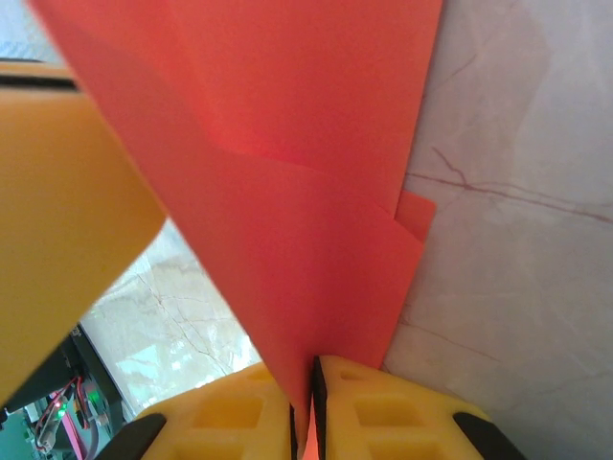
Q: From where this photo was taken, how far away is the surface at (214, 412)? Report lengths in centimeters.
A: 7.0
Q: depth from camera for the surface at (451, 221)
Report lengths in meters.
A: 0.060
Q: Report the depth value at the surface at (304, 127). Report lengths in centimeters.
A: 6.5
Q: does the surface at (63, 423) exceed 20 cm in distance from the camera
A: Yes.
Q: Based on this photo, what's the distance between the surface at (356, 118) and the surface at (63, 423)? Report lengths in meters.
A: 0.458
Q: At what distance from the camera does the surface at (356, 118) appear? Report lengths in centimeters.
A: 6.2
